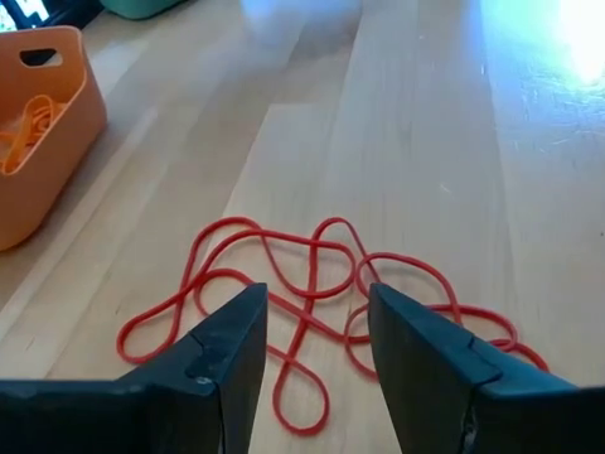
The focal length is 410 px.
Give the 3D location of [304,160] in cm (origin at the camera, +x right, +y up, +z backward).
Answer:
(0.1, 3.8, -23.5)

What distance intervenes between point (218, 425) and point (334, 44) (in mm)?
313

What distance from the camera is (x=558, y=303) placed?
163 mm

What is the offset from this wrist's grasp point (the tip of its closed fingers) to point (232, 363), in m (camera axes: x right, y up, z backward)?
(-0.016, -0.001, 0.046)

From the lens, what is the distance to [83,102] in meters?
0.246

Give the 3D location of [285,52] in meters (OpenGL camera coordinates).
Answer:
(-0.014, 0.137, -0.320)

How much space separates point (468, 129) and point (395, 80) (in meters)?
0.067

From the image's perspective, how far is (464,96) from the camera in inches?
10.07

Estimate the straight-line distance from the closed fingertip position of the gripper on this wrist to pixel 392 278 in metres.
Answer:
0.077

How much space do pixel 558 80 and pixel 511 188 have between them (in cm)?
10.3

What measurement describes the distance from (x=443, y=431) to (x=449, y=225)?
0.138 m

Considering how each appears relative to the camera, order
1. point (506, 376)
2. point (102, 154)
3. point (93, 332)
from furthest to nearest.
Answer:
1. point (102, 154)
2. point (93, 332)
3. point (506, 376)

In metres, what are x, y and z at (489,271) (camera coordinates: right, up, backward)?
(0.079, -0.019, -0.176)

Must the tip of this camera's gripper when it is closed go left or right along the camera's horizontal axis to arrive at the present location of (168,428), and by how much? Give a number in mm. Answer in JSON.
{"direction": "left", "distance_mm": 17}

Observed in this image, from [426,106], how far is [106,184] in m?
0.201

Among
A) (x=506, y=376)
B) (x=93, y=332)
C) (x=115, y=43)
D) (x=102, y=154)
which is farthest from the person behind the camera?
(x=115, y=43)

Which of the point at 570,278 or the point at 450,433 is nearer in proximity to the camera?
the point at 450,433

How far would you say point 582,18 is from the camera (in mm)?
296

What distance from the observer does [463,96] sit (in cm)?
25.6

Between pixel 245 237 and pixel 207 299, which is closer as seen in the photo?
pixel 207 299

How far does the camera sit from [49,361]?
6.72 inches

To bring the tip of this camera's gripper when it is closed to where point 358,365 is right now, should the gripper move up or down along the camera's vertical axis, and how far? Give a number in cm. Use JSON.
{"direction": "down", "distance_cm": 3.2}

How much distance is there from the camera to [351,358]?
0.158m

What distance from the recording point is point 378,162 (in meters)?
0.227

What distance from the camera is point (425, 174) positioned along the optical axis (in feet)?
0.711

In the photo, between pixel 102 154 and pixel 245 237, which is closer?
pixel 245 237

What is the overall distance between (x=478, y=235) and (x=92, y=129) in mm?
238
